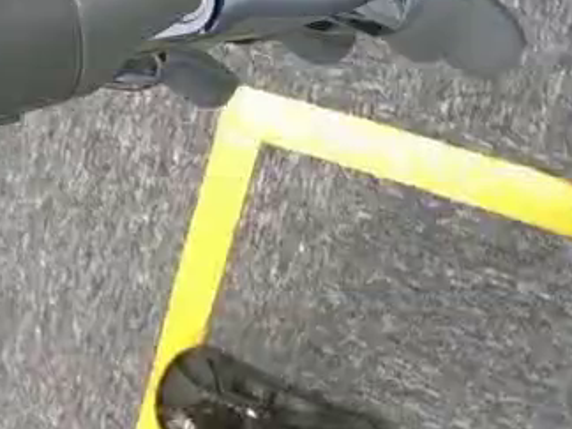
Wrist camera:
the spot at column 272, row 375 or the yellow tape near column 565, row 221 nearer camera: the yellow tape near column 565, row 221
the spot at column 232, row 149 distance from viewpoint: 54 centimeters
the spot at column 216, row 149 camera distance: 54 centimeters
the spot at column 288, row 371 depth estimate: 55 centimeters
